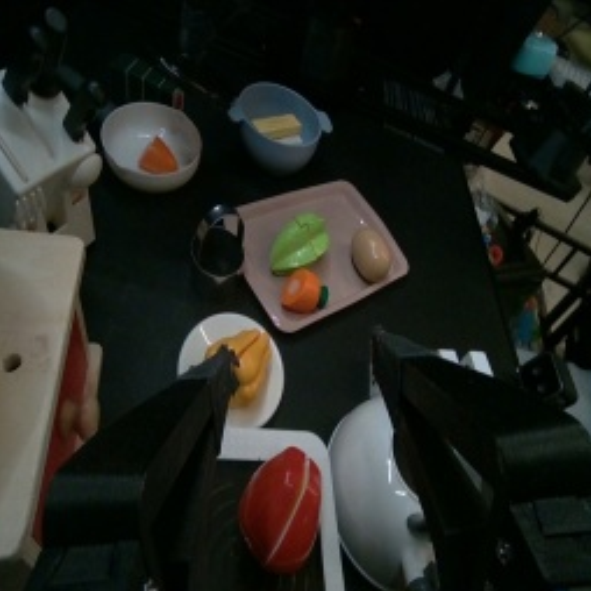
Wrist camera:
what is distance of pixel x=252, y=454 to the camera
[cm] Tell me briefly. Maybe 33.2 cm.
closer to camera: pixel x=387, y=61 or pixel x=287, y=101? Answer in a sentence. Pixel x=287, y=101 is closest.
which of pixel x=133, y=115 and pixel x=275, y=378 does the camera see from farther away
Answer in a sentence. Pixel x=133, y=115 is further.
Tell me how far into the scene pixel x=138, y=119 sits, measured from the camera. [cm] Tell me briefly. About 52.4 cm.
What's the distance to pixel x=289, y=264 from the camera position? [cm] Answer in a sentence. Its depth is about 46.1 cm.
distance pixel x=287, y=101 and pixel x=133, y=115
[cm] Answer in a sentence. It's about 25.4 cm.
